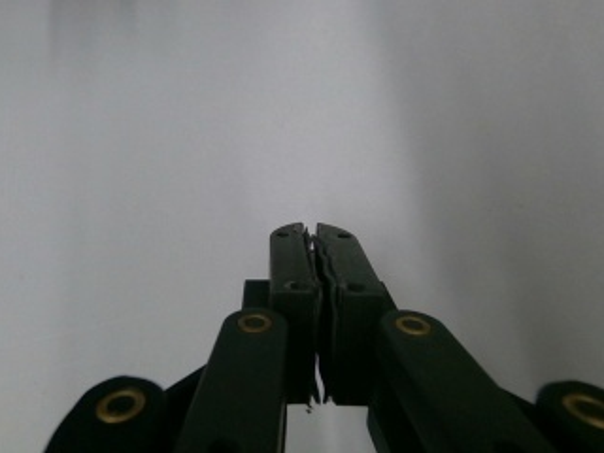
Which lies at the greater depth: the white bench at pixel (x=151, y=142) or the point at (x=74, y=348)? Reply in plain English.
It would be the white bench at pixel (x=151, y=142).

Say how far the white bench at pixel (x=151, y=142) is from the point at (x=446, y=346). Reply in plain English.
Approximately 13.1 cm.

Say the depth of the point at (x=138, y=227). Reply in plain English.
I'd estimate 14.5 cm.

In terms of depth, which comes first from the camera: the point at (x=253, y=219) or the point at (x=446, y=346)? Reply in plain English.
The point at (x=446, y=346), it seems.

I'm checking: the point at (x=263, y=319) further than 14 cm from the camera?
No

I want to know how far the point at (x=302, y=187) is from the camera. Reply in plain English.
I'd estimate 14.3 cm.

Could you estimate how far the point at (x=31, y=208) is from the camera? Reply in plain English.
15.1 cm, roughly.

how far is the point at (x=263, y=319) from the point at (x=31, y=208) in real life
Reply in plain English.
Roughly 13.0 cm.

